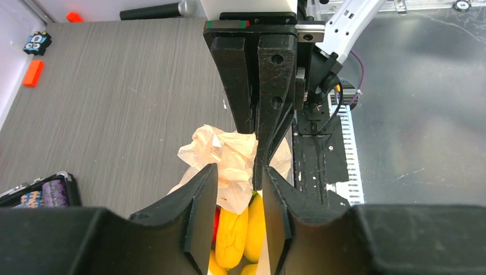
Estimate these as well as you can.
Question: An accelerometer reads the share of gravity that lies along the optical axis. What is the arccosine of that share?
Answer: Approx. 23°

